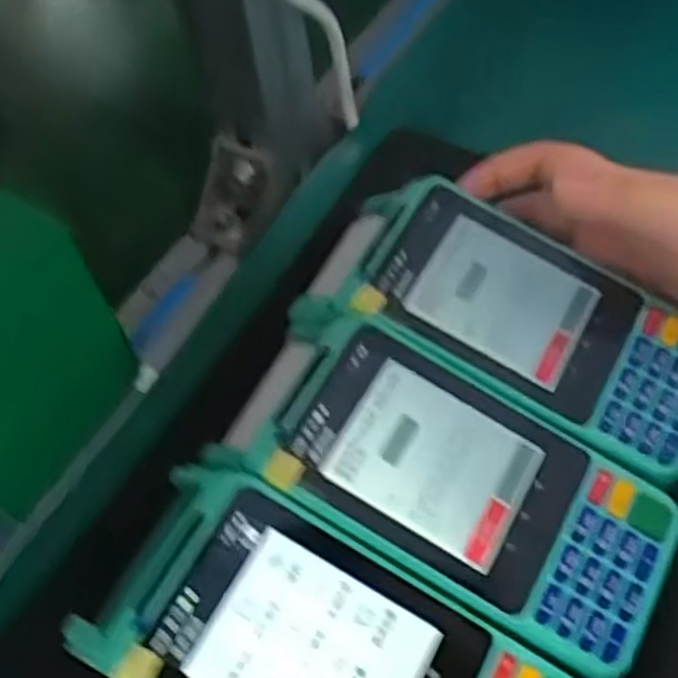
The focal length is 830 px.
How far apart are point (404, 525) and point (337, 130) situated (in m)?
0.251

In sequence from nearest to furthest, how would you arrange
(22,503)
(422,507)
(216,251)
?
(422,507), (22,503), (216,251)

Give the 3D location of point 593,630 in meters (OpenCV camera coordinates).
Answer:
(0.085, 0.098, 0.273)

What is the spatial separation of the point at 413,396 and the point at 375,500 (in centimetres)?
4.1

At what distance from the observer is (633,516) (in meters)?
0.293

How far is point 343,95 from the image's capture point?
44.0 cm

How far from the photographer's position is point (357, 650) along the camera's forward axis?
0.869 ft

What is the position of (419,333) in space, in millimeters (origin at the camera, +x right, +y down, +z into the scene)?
(31, -2, 315)

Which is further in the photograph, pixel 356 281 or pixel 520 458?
pixel 356 281

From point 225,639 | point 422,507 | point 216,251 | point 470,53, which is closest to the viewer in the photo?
point 225,639

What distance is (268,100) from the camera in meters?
0.391

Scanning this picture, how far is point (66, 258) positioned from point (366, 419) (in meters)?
0.137

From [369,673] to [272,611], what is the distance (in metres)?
0.037

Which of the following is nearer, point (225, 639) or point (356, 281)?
point (225, 639)

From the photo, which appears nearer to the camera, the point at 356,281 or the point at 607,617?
the point at 607,617

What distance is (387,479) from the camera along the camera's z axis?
0.289m

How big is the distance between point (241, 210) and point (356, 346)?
15.5cm

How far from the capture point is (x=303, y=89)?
417 mm

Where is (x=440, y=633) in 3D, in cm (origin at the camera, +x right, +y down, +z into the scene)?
(3.3, 9.7, 26.9)

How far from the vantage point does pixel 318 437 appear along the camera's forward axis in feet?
0.958

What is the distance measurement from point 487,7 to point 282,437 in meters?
0.403

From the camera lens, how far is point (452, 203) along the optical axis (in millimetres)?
346

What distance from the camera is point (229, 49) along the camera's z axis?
0.375 meters
